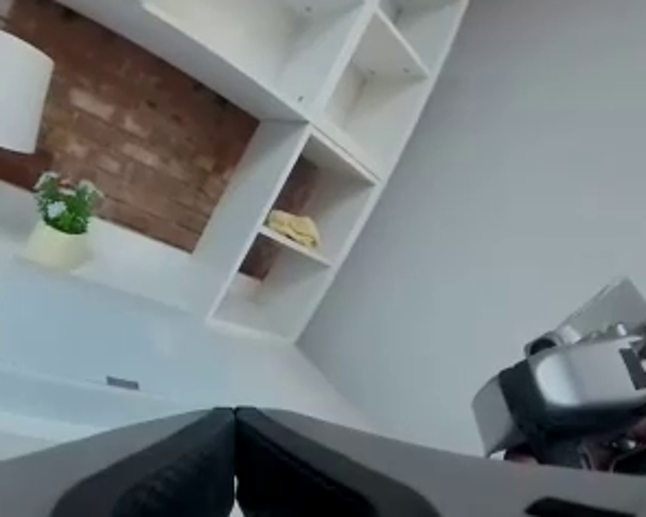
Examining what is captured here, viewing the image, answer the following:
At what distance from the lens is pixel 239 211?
77.4cm

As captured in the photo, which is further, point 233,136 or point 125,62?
point 233,136

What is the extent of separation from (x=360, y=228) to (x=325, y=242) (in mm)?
108

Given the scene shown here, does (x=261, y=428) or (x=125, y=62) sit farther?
(x=125, y=62)

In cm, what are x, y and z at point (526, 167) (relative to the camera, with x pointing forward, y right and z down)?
(100.1, 65.0, -27.4)

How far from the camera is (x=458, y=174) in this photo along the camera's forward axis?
1.143m

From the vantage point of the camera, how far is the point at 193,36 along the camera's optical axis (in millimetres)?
477

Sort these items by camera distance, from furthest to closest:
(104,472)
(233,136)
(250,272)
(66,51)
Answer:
(250,272), (233,136), (66,51), (104,472)

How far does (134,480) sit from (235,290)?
3.196 ft

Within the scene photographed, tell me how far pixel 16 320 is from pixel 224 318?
0.477 m

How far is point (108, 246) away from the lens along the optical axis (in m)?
0.708

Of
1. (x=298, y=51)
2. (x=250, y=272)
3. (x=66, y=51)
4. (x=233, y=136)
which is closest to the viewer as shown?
(x=66, y=51)

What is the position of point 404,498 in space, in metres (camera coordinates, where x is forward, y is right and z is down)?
(0.061, 0.019, 0.048)

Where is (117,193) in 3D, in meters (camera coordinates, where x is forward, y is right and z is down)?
(0.754, -0.540, -0.175)

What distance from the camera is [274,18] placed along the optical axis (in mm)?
777

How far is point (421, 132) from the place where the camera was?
128.0cm

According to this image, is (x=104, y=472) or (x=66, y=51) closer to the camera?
(x=104, y=472)

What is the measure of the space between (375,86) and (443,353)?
2.769ft

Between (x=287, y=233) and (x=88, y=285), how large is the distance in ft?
1.529

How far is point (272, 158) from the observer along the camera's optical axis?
0.751 metres

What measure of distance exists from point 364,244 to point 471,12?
44.91 inches

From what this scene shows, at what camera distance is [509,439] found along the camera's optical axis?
13.0 cm

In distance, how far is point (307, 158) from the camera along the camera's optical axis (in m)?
1.002
